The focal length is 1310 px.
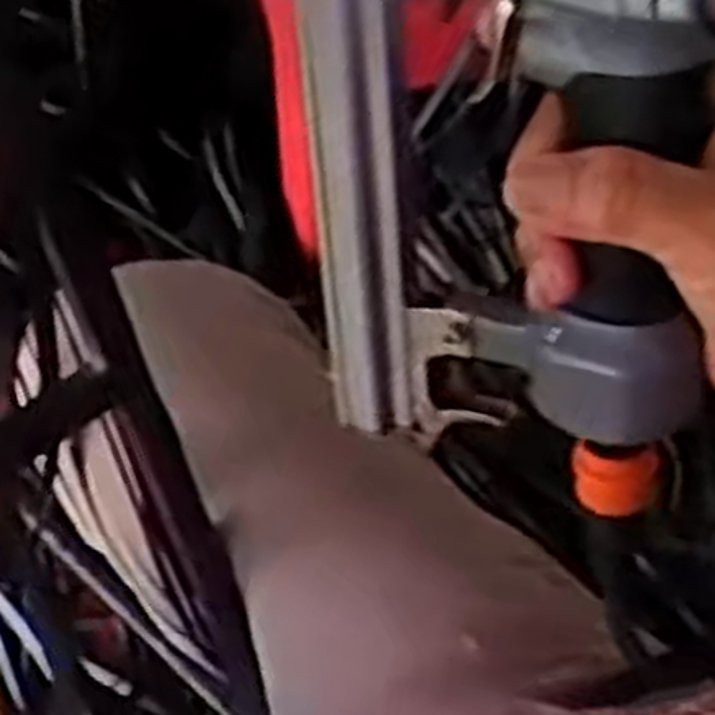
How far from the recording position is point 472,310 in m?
0.449

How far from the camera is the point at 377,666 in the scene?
562 millimetres

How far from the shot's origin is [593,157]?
36.4cm

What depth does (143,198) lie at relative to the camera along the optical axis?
115.8cm

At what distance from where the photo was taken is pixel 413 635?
572 mm

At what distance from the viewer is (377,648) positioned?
0.565 meters

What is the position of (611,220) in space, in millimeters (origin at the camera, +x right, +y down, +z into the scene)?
(69, -38, 360)

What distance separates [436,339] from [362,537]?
0.515 feet

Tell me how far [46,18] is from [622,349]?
1012 mm

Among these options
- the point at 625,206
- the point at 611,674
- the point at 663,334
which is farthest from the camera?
the point at 611,674

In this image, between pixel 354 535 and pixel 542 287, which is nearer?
pixel 542 287

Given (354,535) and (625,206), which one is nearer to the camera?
(625,206)

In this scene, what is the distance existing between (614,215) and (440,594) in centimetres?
26.7

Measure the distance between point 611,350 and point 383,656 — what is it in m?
0.213

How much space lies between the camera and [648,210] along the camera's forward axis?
0.358 m

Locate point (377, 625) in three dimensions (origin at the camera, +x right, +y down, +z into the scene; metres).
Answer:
(0.008, 0.114, 0.569)

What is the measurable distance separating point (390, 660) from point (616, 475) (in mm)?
165

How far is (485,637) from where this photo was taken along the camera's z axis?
56.6 centimetres

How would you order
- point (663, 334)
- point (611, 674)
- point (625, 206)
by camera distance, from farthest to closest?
point (611, 674)
point (663, 334)
point (625, 206)

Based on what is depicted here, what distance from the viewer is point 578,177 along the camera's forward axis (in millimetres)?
360

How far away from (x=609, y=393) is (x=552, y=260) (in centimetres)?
4.8

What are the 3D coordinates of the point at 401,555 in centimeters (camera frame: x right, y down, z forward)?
(1.9, 8.8, 59.0)
